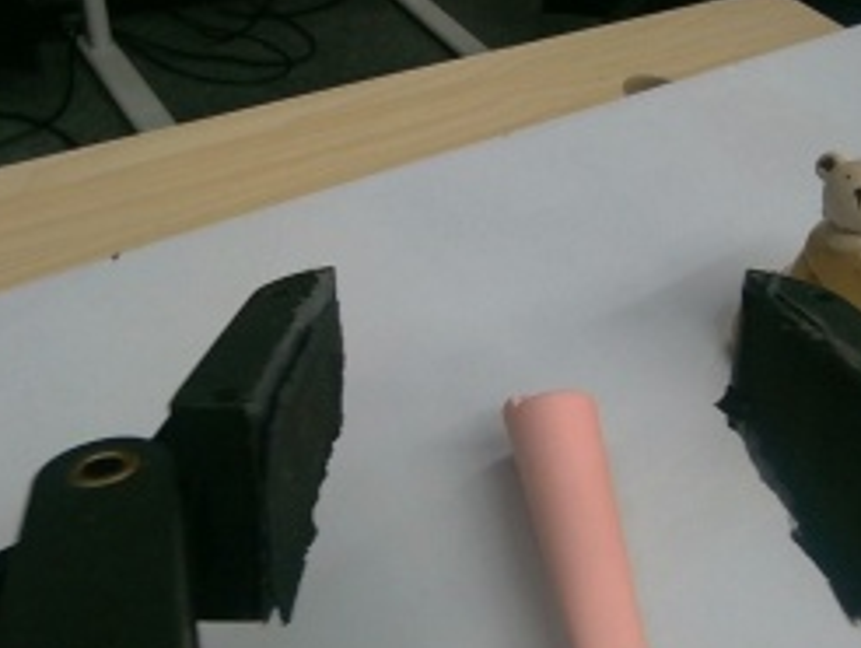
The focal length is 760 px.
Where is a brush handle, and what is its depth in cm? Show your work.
Location: (551, 422)
Endpoints: (543, 556), (622, 539)
Apparent size = sqrt((622 - 543)^2 + (556 - 539)^2) = 81 px
Actual size ≈ 2.3 cm
Depth = focal length * actual size / apparent size = 760 * 2.3 / 81 = 21.6 cm
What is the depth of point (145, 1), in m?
1.676
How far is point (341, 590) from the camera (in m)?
0.224
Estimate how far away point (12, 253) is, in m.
0.315
